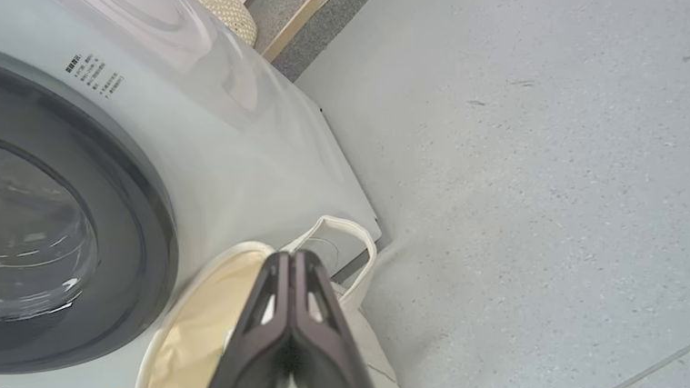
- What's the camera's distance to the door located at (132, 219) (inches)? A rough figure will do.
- That's 19 in.
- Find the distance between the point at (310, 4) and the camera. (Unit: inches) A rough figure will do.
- Approximately 42 in.
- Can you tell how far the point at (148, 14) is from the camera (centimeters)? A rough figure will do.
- 52 cm.
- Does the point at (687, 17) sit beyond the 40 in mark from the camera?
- No
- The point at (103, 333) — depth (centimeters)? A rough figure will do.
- That's 57 cm.
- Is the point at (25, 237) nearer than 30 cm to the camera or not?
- No
